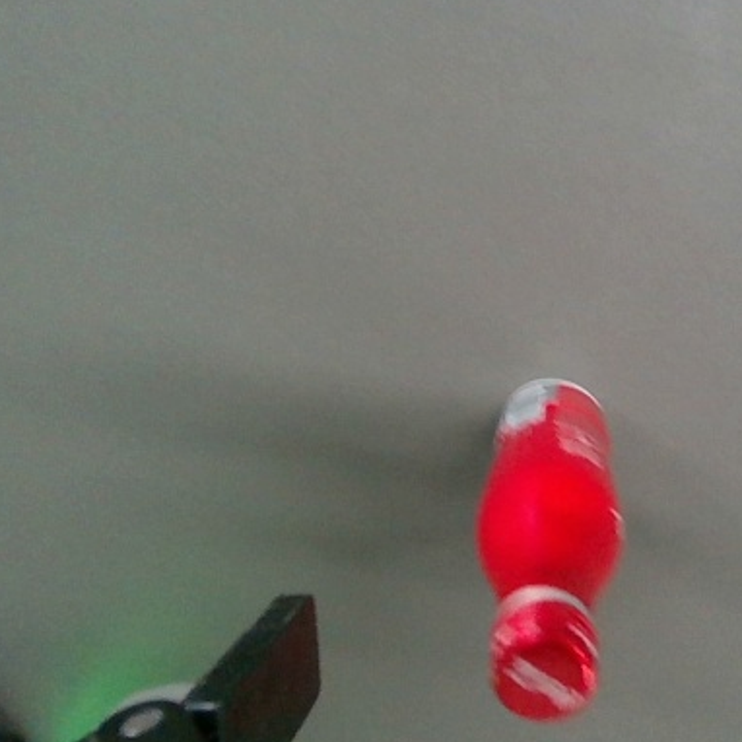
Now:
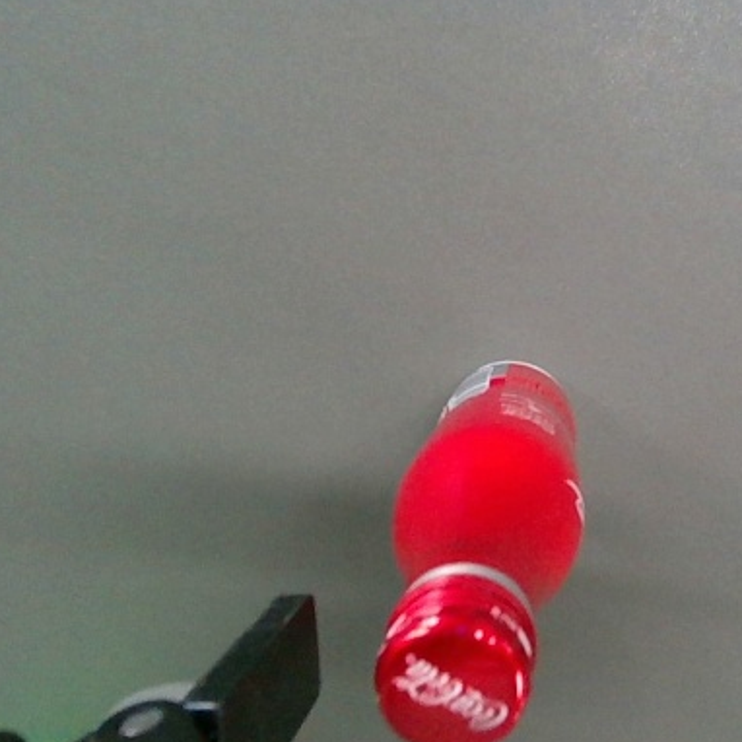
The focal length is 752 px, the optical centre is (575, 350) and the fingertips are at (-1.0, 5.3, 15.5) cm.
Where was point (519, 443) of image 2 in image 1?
[576, 479]
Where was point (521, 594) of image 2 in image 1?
[585, 610]
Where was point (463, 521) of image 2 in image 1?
[539, 551]
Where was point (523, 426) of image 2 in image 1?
[578, 462]
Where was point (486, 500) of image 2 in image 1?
[554, 533]
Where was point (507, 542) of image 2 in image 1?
[573, 569]
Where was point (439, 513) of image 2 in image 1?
[520, 543]
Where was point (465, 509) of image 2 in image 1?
[540, 541]
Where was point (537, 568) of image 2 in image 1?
[590, 580]
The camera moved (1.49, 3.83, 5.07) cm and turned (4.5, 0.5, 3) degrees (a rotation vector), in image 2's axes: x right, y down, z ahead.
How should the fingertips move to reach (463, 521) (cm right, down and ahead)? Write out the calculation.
In image 1: (539, 551)
Lens distortion: small
Corrected for the turn = (539, 551) rotated by (-4.5, -0.5, -3) degrees = (544, 618)
Shift in y = 618 - 521 = 97 px
Pixels from centre = 618 - 350 = 268 px
Depth = (focal length * move down - pixels from centre * move ahead) / shift = (752 * 3.83 - 268 * 5.07) / 97 = (2880.16 - 1358.76) / 97 = 1521.4 / 97 = 15.7 cm
Right of the camera = (x - centre x) * depth / focal length = (463 - 575) * 15.7 / 752 = -2.3 cm
Down from the camera = (y - centre y) * depth / focal length = (521 - 350) * 15.7 / 752 = 3.6 cm
Offset = (right, down, depth) - fingertips = (-2.3, 3.6, 15.7) - (-1.0, 5.3, 15.5) = (-1.3, -1.7, 0.2) cm
Is that point where the fingertips would close? maybe
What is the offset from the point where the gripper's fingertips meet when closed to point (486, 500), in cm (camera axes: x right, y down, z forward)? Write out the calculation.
In image 1: (554, 533)
Lens distortion: small
Corrected for the turn = (554, 533) rotated by (-4.5, -0.5, -3) degrees = (558, 598)
Shift in y = 598 - 500 = 98 px
Pixels from centre = 598 - 350 = 248 px
Depth = (focal length * move down - pixels from centre * move ahead) / shift = (752 * 3.83 - 248 * 5.07) / 98 = (2880.16 - 1257.36) / 98 = 1622.8 / 98 = 16.6 cm
Right of the camera = (x - centre x) * depth / focal length = (486 - 575) * 16.6 / 752 = -2.0 cm
Down from the camera = (y - centre y) * depth / focal length = (500 - 350) * 16.6 / 752 = 3.3 cm
Offset = (right, down, depth) - fingertips = (-2.0, 3.3, 16.6) - (-1.0, 5.3, 15.5) = (-1.0, -2.0, 1.1) cm
Is that point where the fingertips would close? no
